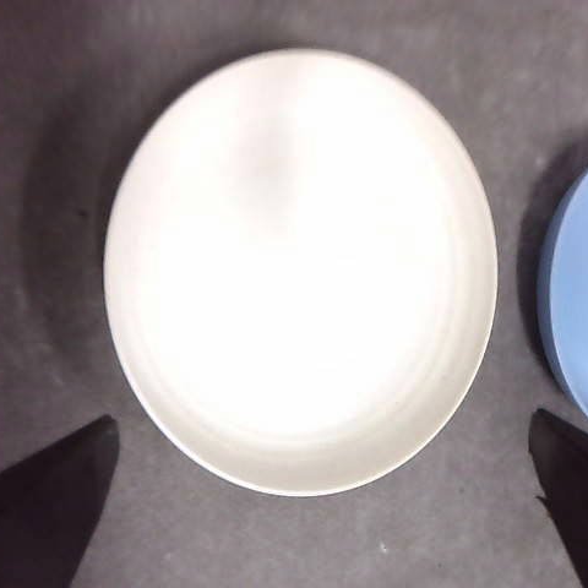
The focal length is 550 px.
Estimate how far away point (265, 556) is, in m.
0.272
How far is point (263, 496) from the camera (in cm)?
27.2
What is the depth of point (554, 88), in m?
0.368
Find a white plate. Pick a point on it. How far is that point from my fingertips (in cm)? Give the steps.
Where the fingertips would meet: pixel (331, 428), depth ≈ 12.3 cm
White plate: pixel (301, 256), depth ≈ 27.9 cm
Ahead = object depth - fingertip depth = 27.9 - 12.3 = 15.6 cm
Right of the fingertips ≈ -1.3 cm
Down from the fingertips ≈ -4.9 cm
Distance = √(ahead² + right² + down²) = √(15.6² + (-1.3)² + (-4.9)²) = 16.4 cm
